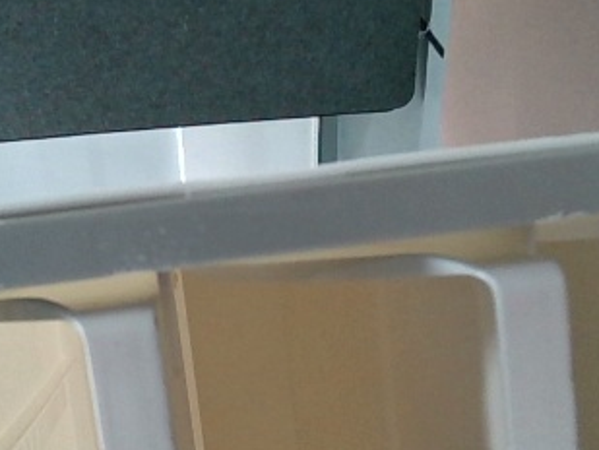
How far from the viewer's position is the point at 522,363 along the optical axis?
127 mm

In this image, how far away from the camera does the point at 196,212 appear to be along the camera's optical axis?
11.1 cm

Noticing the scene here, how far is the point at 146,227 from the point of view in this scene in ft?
0.362

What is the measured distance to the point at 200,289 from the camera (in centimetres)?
28.8

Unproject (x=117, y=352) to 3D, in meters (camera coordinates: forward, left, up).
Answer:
(0.112, 0.028, -0.020)

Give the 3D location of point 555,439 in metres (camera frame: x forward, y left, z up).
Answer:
(0.127, -0.043, -0.036)

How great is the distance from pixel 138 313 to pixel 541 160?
0.213ft

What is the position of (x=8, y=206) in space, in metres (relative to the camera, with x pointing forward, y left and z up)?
(0.109, 0.043, 0.003)

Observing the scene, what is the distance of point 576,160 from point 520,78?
1.234ft

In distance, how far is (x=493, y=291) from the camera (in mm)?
126

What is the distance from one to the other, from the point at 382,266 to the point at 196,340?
0.563 feet

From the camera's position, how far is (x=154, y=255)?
0.111 m

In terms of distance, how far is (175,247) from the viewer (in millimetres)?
111

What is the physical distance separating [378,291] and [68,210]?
0.189 meters

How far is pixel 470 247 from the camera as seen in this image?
0.424 feet

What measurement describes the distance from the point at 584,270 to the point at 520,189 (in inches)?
5.01

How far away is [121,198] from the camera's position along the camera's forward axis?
11.1cm
